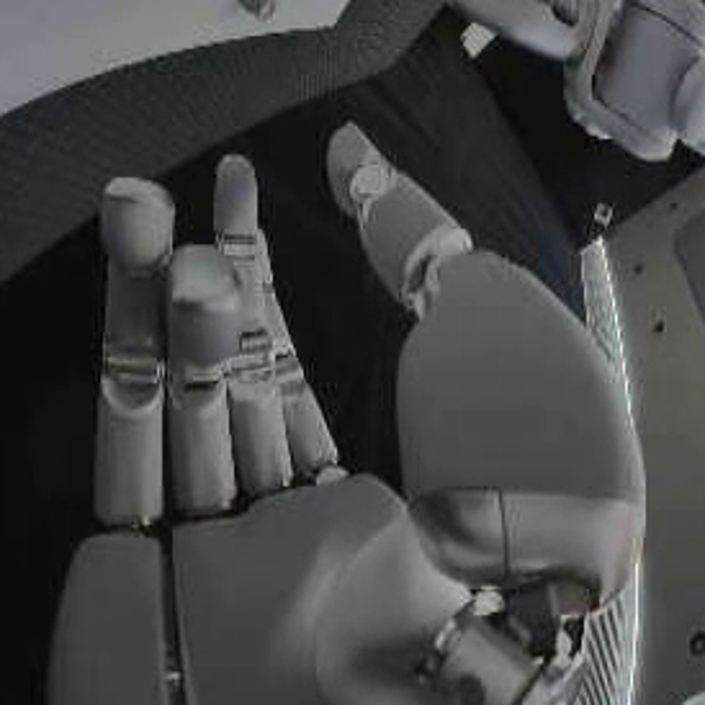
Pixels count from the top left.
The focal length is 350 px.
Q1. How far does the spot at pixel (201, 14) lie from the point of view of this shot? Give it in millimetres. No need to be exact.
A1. 152

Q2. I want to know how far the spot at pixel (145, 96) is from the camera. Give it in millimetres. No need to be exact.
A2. 179

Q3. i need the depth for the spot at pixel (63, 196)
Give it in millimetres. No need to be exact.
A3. 177

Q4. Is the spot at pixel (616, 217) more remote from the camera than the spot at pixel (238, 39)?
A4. yes

